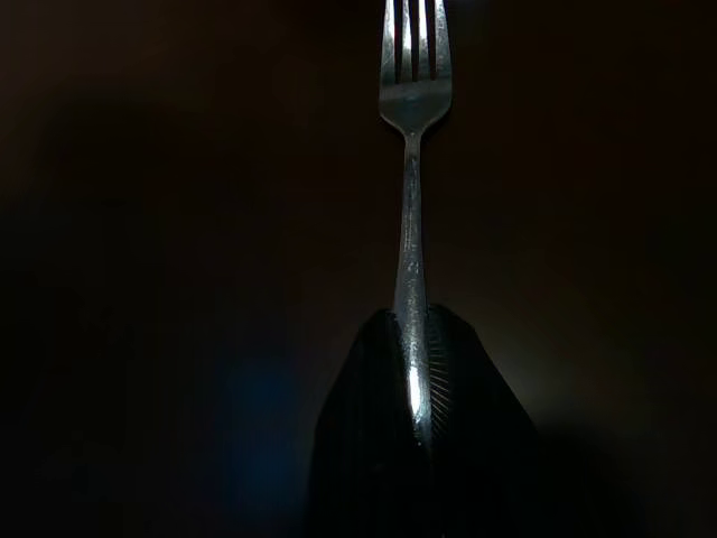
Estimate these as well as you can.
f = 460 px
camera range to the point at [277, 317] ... 116mm
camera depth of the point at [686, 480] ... 91mm
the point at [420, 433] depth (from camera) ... 79mm
